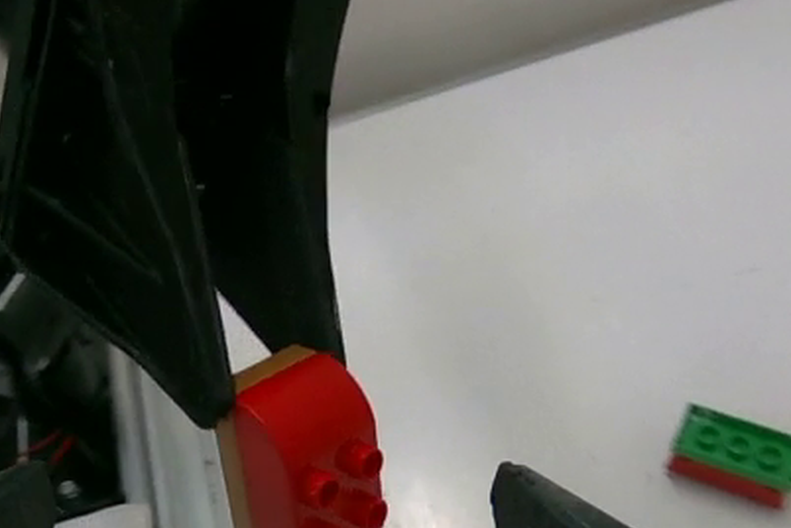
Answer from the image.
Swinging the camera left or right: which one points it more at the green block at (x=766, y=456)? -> right
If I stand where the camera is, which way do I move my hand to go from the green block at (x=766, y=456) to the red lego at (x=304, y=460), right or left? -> left
